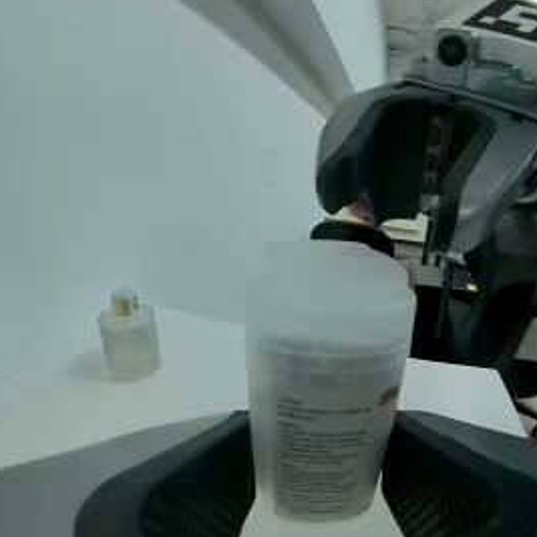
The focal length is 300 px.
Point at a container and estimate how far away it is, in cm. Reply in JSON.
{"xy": [326, 387], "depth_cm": 6.7}
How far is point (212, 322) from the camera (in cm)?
47.3
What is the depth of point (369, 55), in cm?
191.6
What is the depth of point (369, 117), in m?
0.145
